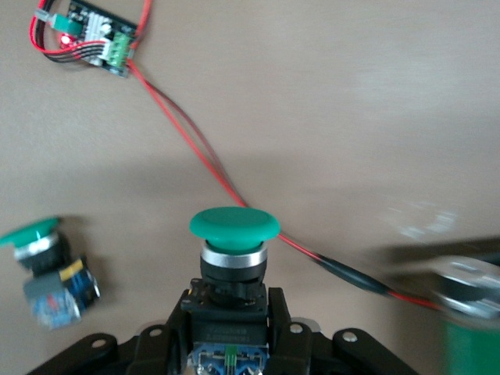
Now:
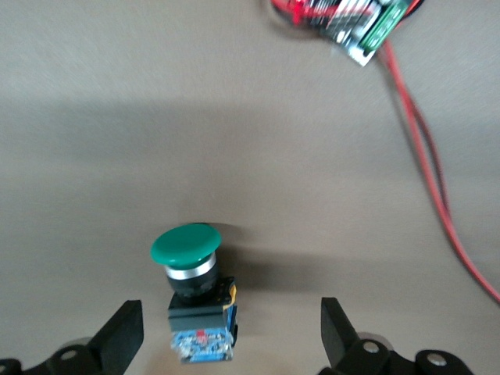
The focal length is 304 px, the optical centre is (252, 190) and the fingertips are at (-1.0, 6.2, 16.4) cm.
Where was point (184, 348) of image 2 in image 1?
[42, 314]
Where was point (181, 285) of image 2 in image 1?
[26, 262]
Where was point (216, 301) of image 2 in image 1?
[55, 272]
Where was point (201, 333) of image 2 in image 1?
[50, 299]
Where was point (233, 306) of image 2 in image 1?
[85, 278]
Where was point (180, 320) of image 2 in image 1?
[31, 289]
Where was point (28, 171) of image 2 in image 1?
out of view
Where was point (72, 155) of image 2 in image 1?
out of view
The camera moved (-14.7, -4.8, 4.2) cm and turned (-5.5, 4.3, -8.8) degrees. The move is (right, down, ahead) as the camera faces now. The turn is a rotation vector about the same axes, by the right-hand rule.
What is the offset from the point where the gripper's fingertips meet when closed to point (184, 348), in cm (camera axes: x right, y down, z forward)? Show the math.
In image 1: (42, 314)
Lens distortion: small
With the camera's turn undone = (42, 314) rotated by (5.5, -4.3, 8.8) degrees = (-2, 252)
Shift in x = -2 - 184 = -186 px
Pixels from centre = -2 - 252 = -254 px
Depth = (focal length * move right - pixels from centre * move ahead) / shift = (304 * (-14.7) - (-254) * 4.2) / (-186) = (-4468.8 - (-1066.8)) / (-186) = -3402 / (-186) = 18.3 cm
Right of the camera = (x - centre x) * depth / focal length = (184 - 252) * 18.3 / 304 = -4.1 cm
Down from the camera = (y - centre y) * depth / focal length = (348 - 190) * 18.3 / 304 = 9.5 cm
Offset = (right, down, depth) - fingertips = (-4.1, 9.5, 18.3) - (-1.0, 6.2, 16.4) = (-3.1, 3.3, 1.9) cm
Would closing now pinch that exact spot? no
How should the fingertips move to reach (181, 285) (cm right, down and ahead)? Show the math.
In image 1: (26, 262)
Lens distortion: small
With the camera's turn undone = (26, 262) rotated by (5.5, -4.3, 8.8) degrees = (-15, 197)
Shift in x = -15 - 181 = -196 px
Pixels from centre = -15 - 252 = -267 px
Depth = (focal length * move right - pixels from centre * move ahead) / shift = (304 * (-14.7) - (-267) * 4.2) / (-196) = (-4468.8 - (-1121.4)) / (-196) = -3347.4 / (-196) = 17.1 cm
Right of the camera = (x - centre x) * depth / focal length = (181 - 252) * 17.1 / 304 = -4.0 cm
Down from the camera = (y - centre y) * depth / focal length = (285 - 190) * 17.1 / 304 = 5.3 cm
Offset = (right, down, depth) - fingertips = (-4.0, 5.3, 17.1) - (-1.0, 6.2, 16.4) = (-3.0, -0.9, 0.7) cm
Would closing now pinch that exact spot? maybe
